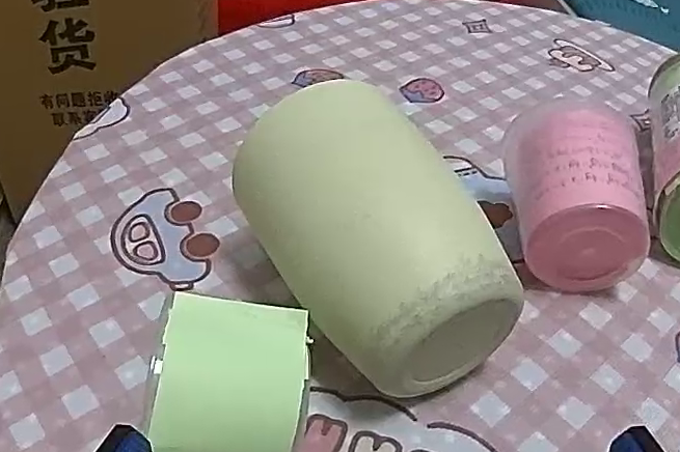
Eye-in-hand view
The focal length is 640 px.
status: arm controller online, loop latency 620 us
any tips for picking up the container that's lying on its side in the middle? grip gently around the sides, it may roll
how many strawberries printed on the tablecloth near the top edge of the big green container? two
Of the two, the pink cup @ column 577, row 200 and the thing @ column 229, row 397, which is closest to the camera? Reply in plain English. In the comparison between the pink cup @ column 577, row 200 and the thing @ column 229, row 397, the closer to the camera is the thing @ column 229, row 397.
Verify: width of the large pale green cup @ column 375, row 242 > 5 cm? yes
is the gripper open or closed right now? The gripper is open, with its two tips far apart at the bottom corners.
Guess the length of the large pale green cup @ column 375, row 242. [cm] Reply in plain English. Measured along its longest side, the large pale green cup @ column 375, row 242 is about 12.2 cm.
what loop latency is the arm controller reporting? 620 us
